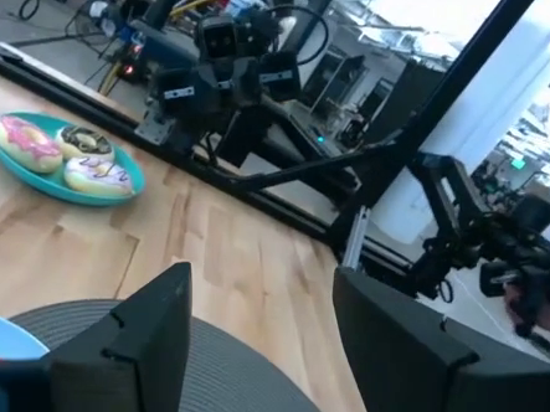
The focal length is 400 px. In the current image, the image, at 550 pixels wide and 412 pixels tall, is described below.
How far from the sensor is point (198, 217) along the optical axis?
52.2 centimetres

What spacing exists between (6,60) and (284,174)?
1.528 ft

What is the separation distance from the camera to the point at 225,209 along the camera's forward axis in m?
0.591

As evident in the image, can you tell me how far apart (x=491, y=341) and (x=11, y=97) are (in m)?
0.606

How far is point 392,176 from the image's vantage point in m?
0.726

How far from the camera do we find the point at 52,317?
0.881ft

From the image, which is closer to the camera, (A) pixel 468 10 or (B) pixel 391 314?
(B) pixel 391 314

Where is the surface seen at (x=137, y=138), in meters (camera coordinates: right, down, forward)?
(-0.216, -0.106, 0.611)

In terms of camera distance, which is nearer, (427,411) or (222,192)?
(427,411)

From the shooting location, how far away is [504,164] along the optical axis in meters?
3.806

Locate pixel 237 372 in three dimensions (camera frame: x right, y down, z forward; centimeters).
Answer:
(-3.1, 13.4, 31.9)

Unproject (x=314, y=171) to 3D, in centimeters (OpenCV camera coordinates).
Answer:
(6.7, -6.0, 72.3)

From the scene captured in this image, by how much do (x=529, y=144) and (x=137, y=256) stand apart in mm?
4084

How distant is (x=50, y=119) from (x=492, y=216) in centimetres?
69.0

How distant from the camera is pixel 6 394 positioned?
0.033 meters

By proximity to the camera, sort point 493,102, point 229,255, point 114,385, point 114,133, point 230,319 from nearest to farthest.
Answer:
1. point 114,385
2. point 230,319
3. point 229,255
4. point 114,133
5. point 493,102

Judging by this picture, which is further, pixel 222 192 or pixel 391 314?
pixel 222 192

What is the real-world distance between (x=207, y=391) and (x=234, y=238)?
0.258m

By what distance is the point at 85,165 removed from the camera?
425 mm

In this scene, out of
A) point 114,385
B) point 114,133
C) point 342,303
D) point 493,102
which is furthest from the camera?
point 493,102

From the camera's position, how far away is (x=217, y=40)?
51.4 cm

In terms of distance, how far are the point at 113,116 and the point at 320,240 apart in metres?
0.409

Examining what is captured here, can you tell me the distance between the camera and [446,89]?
66.3 centimetres
